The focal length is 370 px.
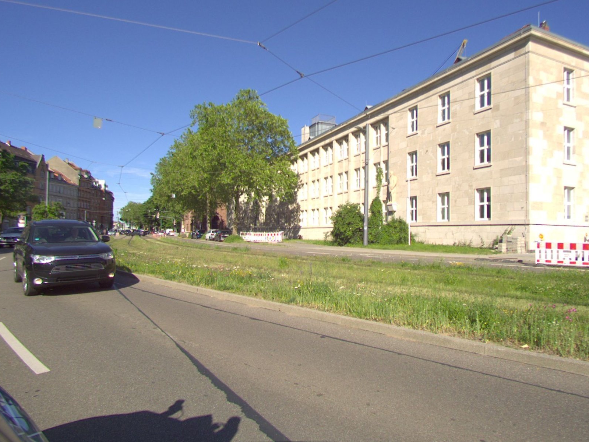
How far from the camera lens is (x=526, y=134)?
20.6 meters

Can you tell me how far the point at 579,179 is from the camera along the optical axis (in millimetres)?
22167

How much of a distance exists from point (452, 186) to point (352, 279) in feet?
60.3

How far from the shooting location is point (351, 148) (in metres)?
37.7

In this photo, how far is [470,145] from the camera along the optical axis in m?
24.1

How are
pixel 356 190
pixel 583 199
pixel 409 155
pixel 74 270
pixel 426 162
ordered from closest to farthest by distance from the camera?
1. pixel 74 270
2. pixel 583 199
3. pixel 426 162
4. pixel 409 155
5. pixel 356 190

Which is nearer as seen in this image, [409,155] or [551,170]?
[551,170]

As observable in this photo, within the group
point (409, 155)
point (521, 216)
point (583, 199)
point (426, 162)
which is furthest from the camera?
point (409, 155)

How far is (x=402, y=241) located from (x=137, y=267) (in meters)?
19.2

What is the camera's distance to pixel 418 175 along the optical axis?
32.4m

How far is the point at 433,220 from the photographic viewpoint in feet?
88.3

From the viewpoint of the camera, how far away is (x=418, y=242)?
27.8 metres

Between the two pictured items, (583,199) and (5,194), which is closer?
(583,199)

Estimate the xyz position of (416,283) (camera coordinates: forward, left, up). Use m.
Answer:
(9.20, -3.07, -1.51)

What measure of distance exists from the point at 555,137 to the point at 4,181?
49.4 meters

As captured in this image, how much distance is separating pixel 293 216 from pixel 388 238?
2642cm

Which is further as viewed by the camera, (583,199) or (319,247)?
(319,247)

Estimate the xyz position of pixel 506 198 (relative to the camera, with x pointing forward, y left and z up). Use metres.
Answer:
(21.67, -12.57, 1.30)

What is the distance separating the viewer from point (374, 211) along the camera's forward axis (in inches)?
1086

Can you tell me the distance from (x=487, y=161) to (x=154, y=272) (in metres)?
21.0

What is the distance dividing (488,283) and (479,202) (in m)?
17.1

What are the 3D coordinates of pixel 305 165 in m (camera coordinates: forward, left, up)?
(48.51, -1.51, 7.18)

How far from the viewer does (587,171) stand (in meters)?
22.6
